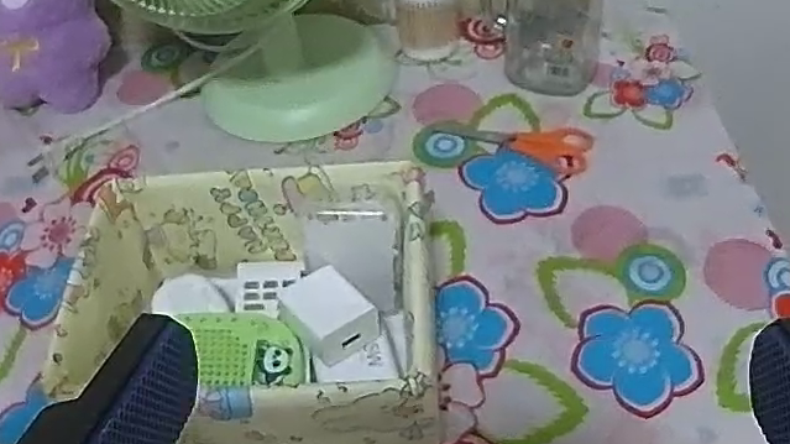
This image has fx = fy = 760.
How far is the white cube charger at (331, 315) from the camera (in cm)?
43.3
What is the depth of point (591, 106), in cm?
63.8
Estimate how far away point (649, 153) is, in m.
0.589
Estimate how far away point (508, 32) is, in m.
0.641
